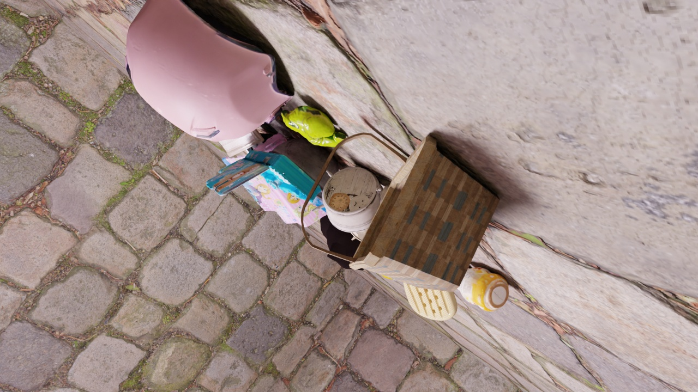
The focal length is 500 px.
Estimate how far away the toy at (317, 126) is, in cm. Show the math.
Edge pixels: (282, 110), (336, 146)
Physical size ≈ 9.4 cm
Apparent size = √((336 − 282)² + (146 − 110)²) = 65 px
Depth = focal length × physical size / apparent size = 500 × 9.4 / 65 = 72.3 cm
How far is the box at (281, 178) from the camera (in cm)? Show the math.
Edge pixels: (222, 159), (325, 159)
Physical size ≈ 22.1 cm
Apparent size = 325 − 222 = 103 px
Depth = focal length × physical size / apparent size = 500 × 22.1 / 103 = 107.3 cm
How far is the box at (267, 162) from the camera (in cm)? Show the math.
Edge pixels: (207, 180), (312, 186)
Physical size ≈ 18.3 cm
Apparent size = √((312 − 207)² + (186 − 180)²) = 105 px
Depth = focal length × physical size / apparent size = 500 × 18.3 / 105 = 87.1 cm
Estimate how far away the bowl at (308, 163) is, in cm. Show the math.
Edge pixels: (280, 145), (328, 179)
Physical size ≈ 11.0 cm
Apparent size = √((328 − 280)² + (179 − 145)²) = 59 px
Depth = focal length × physical size / apparent size = 500 × 11.0 / 59 = 93.2 cm
